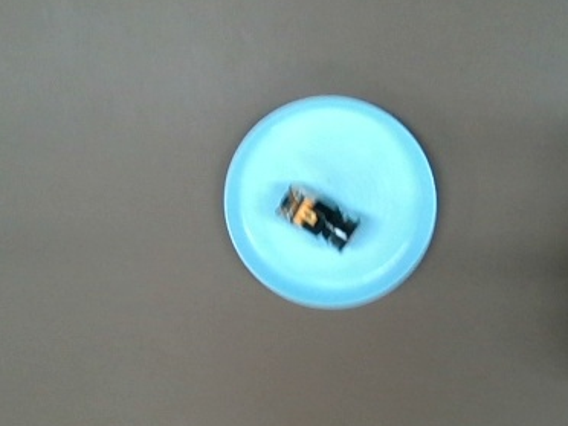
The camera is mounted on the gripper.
The distance from the orange switch located at column 316, row 216 to the round blue plate located at column 388, row 156 is 3.2 inches.
Measured across, the round blue plate comes to 7.4 inches.
The round blue plate has a depth from the camera of 20.1 inches.
Looking through the camera, the orange switch is about 19.7 inches away.
